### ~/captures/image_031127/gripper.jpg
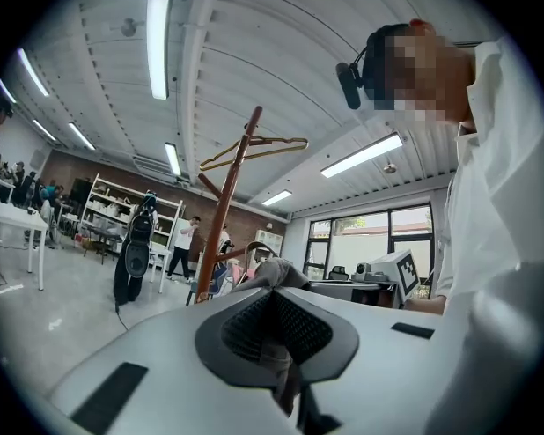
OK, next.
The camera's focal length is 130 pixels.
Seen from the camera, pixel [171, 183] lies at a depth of 3.6 m.
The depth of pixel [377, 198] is 2.5 m.
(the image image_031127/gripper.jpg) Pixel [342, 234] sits 3.4 m from the camera.
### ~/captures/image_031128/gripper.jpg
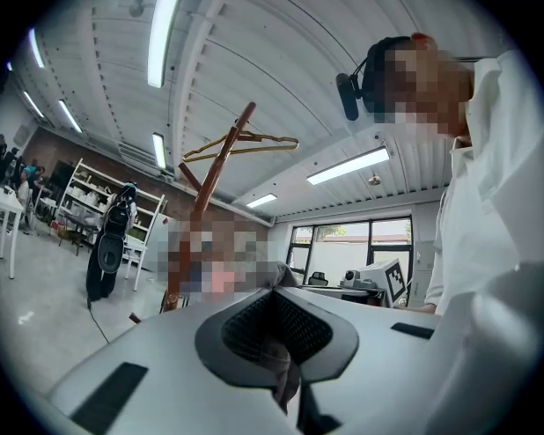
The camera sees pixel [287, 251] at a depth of 4.4 m.
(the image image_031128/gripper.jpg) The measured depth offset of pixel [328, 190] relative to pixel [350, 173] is 0.6 m.
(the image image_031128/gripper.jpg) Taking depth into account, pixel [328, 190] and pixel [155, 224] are 4.3 m apart.
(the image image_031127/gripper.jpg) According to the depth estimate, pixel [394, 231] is 2.3 m from the camera.
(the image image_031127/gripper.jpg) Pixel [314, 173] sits 2.6 m from the camera.
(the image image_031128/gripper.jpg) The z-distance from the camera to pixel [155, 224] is 2.7 m.
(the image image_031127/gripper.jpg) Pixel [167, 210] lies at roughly 3.4 m from the camera.
